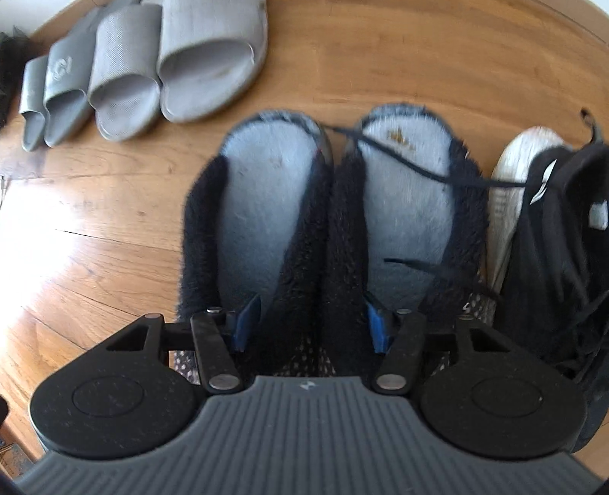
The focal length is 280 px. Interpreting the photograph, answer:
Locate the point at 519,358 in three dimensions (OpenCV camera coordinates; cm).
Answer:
(6.0, 3.4, 5.5)

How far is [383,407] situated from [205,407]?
37mm

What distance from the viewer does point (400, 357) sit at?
2.59 inches

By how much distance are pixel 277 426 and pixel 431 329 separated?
0.200ft

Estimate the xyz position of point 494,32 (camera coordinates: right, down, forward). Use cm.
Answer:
(23.2, -24.9, 20.9)

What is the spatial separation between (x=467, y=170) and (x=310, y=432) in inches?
6.62

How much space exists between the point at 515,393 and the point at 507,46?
0.371 metres

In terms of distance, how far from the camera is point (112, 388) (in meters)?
0.045

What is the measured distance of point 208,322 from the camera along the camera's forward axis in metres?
0.084

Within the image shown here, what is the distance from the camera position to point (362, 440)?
0.040 meters

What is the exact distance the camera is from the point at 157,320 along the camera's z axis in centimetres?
8.1

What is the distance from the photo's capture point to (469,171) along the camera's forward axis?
15.1 cm

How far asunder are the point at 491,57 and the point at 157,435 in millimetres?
375

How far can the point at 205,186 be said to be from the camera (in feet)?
0.528

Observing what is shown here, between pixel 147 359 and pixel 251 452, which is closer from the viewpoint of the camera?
pixel 251 452

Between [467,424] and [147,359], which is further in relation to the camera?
[147,359]

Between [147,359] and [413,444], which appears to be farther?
[147,359]

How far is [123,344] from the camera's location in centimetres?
6.9

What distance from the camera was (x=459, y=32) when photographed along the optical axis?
8.35 inches

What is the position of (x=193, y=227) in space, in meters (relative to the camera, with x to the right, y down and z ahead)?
(-0.064, -0.005, 0.152)
